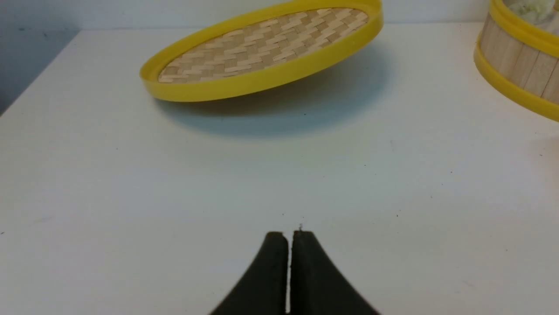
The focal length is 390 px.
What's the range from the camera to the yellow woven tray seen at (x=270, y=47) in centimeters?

From the viewpoint of this photo, the yellow woven tray seen at (x=270, y=47) is 41.1 cm away.

